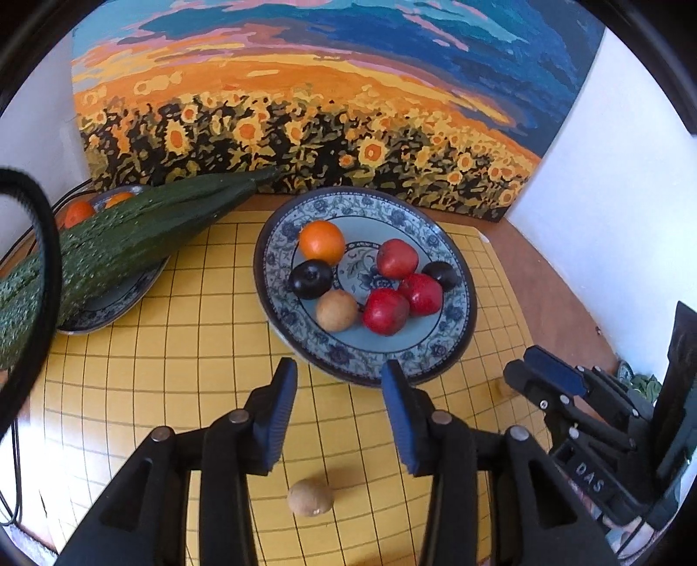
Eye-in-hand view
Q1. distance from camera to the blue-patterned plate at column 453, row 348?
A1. Somewhere near 176 mm.

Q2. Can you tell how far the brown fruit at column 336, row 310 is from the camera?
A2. 159 mm.

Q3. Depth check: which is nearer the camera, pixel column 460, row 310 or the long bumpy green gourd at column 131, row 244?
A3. The long bumpy green gourd at column 131, row 244 is nearer.

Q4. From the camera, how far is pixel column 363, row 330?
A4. Somewhere near 180 mm.

